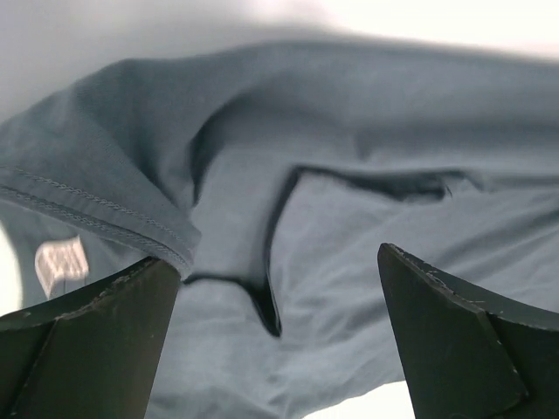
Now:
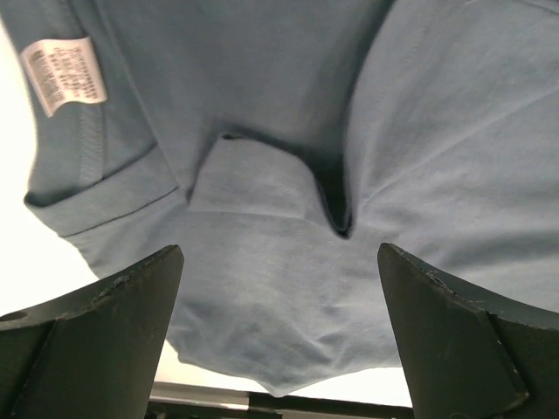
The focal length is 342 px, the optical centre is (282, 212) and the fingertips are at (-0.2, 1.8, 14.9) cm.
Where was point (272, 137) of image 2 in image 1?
[217, 274]
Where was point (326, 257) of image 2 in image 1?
[264, 342]
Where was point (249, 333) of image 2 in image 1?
[210, 412]
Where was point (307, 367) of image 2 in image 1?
out of view
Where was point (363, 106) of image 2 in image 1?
[277, 249]
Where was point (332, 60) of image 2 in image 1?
[253, 225]
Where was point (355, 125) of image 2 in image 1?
[273, 260]
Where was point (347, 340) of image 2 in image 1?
[288, 396]
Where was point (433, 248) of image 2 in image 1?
[339, 317]
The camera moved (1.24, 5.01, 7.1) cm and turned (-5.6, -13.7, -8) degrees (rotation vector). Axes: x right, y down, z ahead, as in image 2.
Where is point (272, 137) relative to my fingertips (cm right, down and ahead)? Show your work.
In image 1: (217, 274)
Lens distortion: small
Without the rotation = (217, 274) rotated by (5.6, 13.7, 8) degrees = (294, 235)
Parallax in y = 235 - 137 = 98 px
Pixels from centre = 235 - 212 = 23 px
Depth = (focal length × move down - pixels from centre × move ahead) / parallax = (342 × 5.01 - 23 × 7.1) / 98 = (1713.42 - 163.3) / 98 = 1550.12 / 98 = 15.8 cm
Right of the camera = (x - centre x) × depth / focal length = (272 - 282) × 15.8 / 342 = -0.5 cm
Down from the camera = (y - centre y) × depth / focal length = (137 - 212) × 15.8 / 342 = -3.5 cm
From the fingertips = (right, down, depth) - fingertips = (-0.5, -3.5, 15.8) - (-0.2, 1.8, 14.9) = (-0.3, -5.3, 0.9) cm
Between the fingers? no
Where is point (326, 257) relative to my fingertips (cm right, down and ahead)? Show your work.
In image 1: (264, 342)
Lens distortion: small
Without the rotation = (264, 342) rotated by (5.6, 13.7, 8) degrees = (330, 308)
Parallax in y = 308 - 257 = 51 px
Pixels from centre = 308 - 212 = 96 px
Depth = (focal length × move down - pixels from centre × move ahead) / parallax = (342 × 5.01 - 96 × 7.1) / 51 = (1713.42 - 681.6) / 51 = 1031.82 / 51 = 20.2 cm
Right of the camera = (x - centre x) × depth / focal length = (326 - 282) × 20.2 / 342 = 2.6 cm
Down from the camera = (y - centre y) × depth / focal length = (257 - 212) × 20.2 / 342 = 2.7 cm
From the fingertips = (right, down, depth) - fingertips = (2.6, 2.7, 20.2) - (-0.2, 1.8, 14.9) = (2.8, 0.9, 5.3) cm
Between the fingers? no
